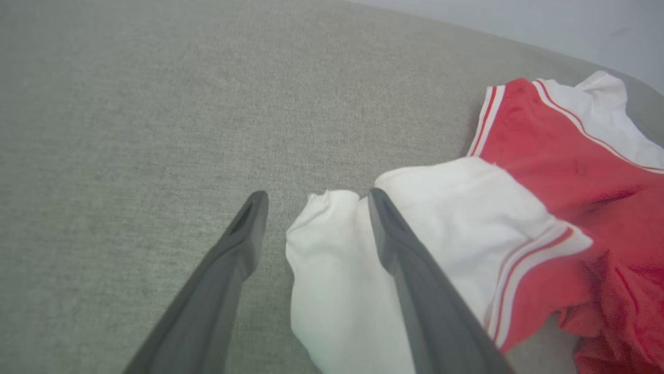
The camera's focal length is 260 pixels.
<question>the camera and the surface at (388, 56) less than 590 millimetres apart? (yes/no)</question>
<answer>yes</answer>
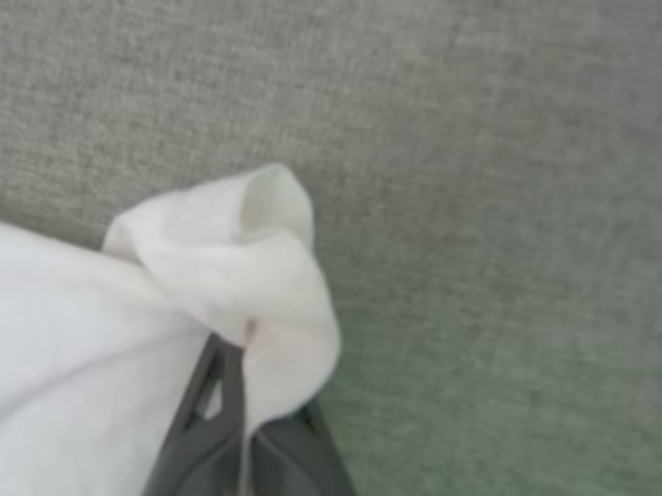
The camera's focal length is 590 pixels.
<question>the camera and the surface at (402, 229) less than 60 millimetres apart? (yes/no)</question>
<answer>no</answer>
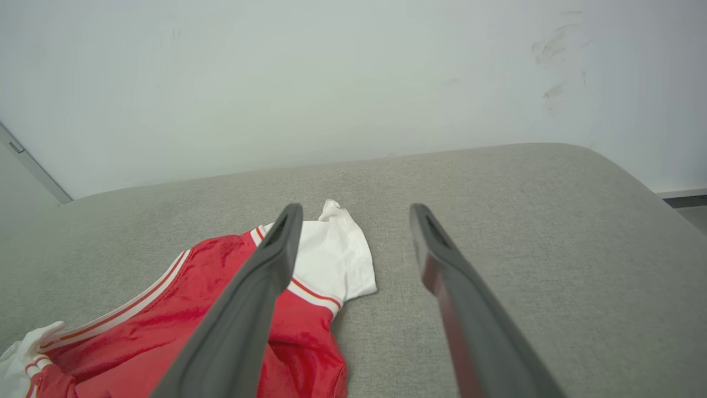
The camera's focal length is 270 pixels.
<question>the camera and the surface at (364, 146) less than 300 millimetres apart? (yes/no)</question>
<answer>no</answer>
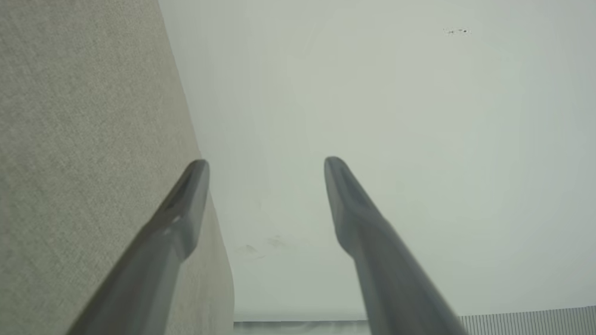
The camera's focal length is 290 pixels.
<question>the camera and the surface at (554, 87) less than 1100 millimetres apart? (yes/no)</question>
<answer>yes</answer>
